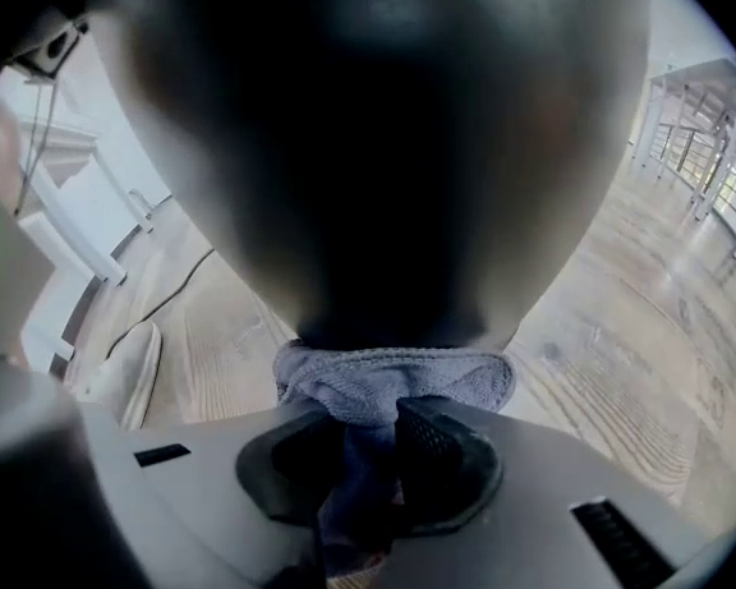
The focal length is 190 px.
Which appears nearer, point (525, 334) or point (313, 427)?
point (313, 427)

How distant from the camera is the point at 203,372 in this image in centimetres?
15.2

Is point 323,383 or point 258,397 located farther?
point 258,397

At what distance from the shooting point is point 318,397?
0.087 meters

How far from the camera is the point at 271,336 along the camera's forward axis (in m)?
0.164

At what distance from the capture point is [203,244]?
327 mm

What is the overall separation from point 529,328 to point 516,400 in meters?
0.057

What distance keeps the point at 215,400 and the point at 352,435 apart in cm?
13.9

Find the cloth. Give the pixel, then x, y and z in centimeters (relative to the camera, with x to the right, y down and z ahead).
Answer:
[394,380], at (1.2, 4.1, 8.7)

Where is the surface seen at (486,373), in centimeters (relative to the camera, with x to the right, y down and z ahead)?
(6.6, 4.4, 9.2)

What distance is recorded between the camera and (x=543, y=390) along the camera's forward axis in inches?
3.70

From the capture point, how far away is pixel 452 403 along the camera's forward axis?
79 millimetres

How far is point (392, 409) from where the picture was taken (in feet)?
0.275

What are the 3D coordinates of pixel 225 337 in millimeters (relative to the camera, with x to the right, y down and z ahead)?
(-148, 44, 173)

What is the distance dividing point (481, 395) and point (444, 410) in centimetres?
3.9

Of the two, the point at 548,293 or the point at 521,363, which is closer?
the point at 521,363

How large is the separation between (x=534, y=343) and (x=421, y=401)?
10.5 cm

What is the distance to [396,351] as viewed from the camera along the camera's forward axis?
83 millimetres
